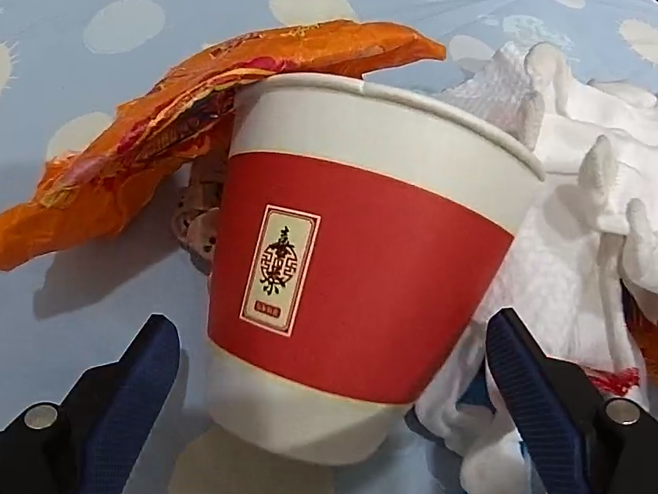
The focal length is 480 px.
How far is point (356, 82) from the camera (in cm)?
10.7
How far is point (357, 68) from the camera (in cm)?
13.3
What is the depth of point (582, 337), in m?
0.124
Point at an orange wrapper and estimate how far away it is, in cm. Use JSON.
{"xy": [91, 195], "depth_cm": 11.5}
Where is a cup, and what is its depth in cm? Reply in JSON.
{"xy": [373, 212], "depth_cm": 10.3}
